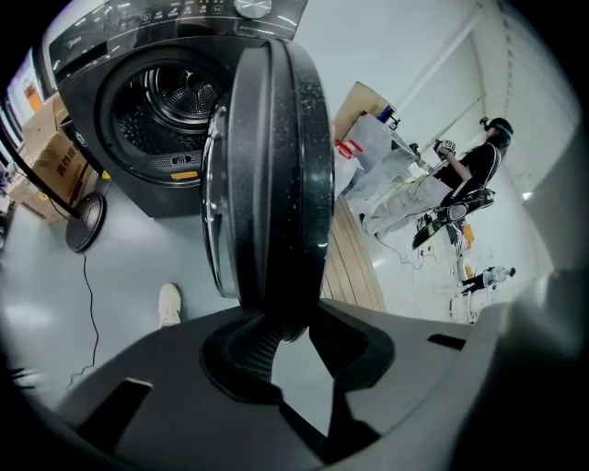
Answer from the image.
Query: Distance of the point at [187, 279] from the lens in inches? Roughly is fine.
Result: It's 21 inches away.
Query: does the point at [236, 181] sit further than 1.4 inches away from the lens
Result: yes
Query: How far away does the point at [395, 258] sit from the point where this was shot in inches? Roughly is fine.
Result: Approximately 59 inches.
